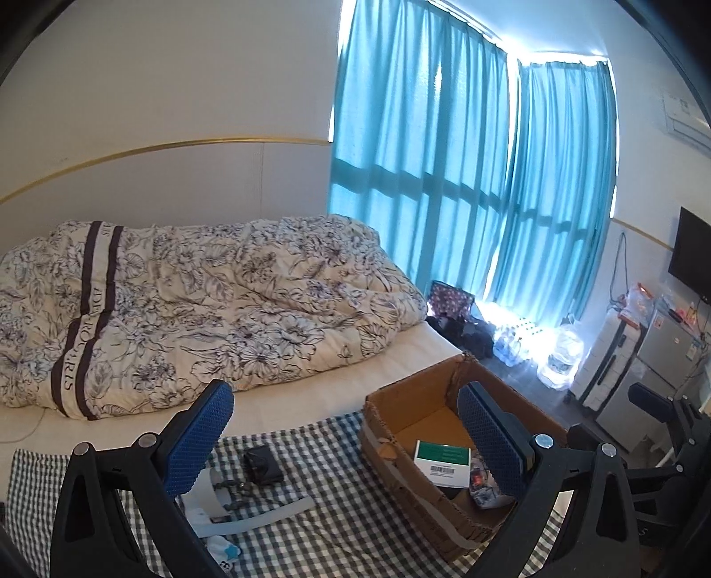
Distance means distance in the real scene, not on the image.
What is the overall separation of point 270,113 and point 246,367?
106.5 centimetres

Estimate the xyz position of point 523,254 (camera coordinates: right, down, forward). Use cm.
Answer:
(147.7, -41.5, 189.0)

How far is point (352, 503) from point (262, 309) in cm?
50.0

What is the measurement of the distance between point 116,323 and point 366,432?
696 mm

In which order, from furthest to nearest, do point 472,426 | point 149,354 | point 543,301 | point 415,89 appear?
point 543,301, point 415,89, point 149,354, point 472,426

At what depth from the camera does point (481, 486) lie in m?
0.335

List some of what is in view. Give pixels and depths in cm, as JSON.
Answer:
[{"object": "bed", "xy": [311, 391], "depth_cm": 56.7}, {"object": "pale blue strip", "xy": [271, 518], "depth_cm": 30.8}, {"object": "small black pouch", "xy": [262, 465], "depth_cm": 36.6}, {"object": "rumpled floral quilt", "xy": [191, 307], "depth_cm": 66.4}, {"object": "checked cloth", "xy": [338, 503], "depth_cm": 34.2}]

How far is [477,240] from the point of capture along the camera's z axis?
1945 millimetres

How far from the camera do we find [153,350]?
51.9 centimetres

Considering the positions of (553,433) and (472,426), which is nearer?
(472,426)

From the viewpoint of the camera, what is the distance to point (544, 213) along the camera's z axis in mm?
1622

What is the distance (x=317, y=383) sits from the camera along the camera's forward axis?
0.592 meters

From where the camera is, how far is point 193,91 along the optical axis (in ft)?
2.475

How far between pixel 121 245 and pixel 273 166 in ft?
2.362

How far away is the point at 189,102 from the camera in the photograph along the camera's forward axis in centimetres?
77.0

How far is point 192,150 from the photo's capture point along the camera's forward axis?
2.892 ft

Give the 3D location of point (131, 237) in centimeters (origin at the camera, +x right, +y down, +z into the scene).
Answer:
(-73.3, -23.2, 71.0)

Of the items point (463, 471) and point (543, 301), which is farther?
point (543, 301)
